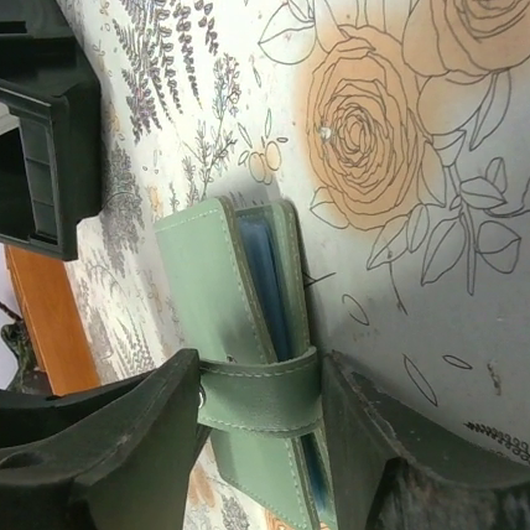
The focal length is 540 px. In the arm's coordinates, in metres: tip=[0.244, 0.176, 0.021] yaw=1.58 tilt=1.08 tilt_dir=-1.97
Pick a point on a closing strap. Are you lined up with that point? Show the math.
Closing strap: pixel (260, 396)
Spot straight below the gripper: (260, 364)
Offset right in the picture ≈ 0.006 m
Offset up in the picture ≈ -0.006 m
Picture right, in the arm's axes = (cos(yaw), sin(yaw)) = (cos(1.58), sin(1.58)) = (-0.009, 1.000)
Picture up, in the arm's axes = (-sin(yaw), cos(yaw)) = (-1.000, -0.009)
Move = offset right × picture right + offset up × picture up = 0.006 × (-0.009, 1.000) + (-0.006) × (-1.000, -0.009) = (0.006, 0.006) m
Goal = tip + move = (0.244, 0.176) + (0.006, 0.006) = (0.250, 0.182) m
Length of the move = √(0.006² + 0.006²) = 0.008 m
Lined up (within 0.02 m)? 0.008 < 0.02, so yes
